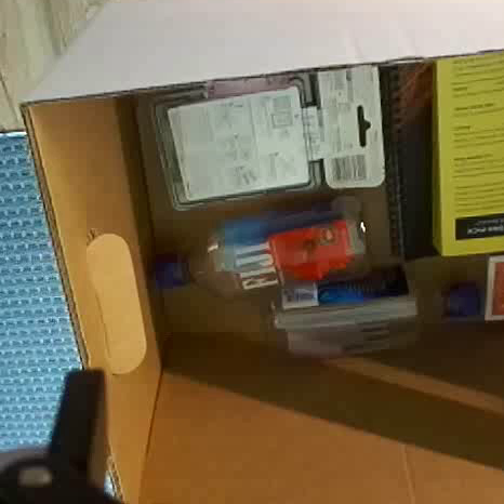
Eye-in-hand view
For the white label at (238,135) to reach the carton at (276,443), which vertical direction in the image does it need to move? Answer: down
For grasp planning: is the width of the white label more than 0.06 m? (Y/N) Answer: Y
